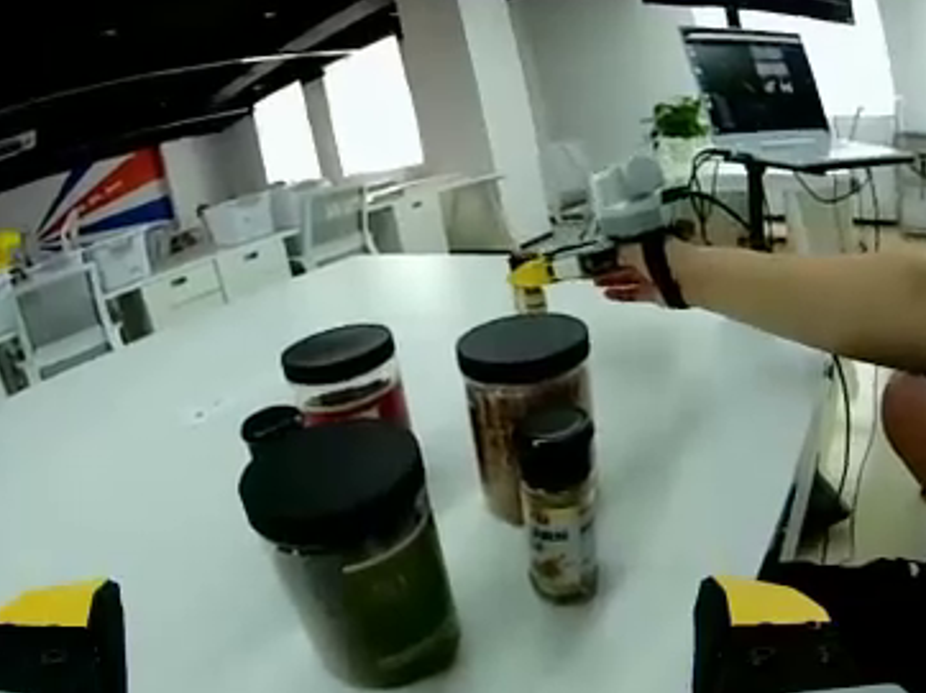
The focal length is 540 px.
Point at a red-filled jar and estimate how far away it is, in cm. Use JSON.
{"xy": [341, 369], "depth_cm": 36.0}
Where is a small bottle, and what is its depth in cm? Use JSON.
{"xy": [556, 436], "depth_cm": 24.0}
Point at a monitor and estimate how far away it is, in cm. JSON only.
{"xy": [755, 77], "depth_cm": 81.7}
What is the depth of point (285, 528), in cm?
20.3
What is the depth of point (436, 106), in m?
4.448
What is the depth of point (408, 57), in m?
4.460
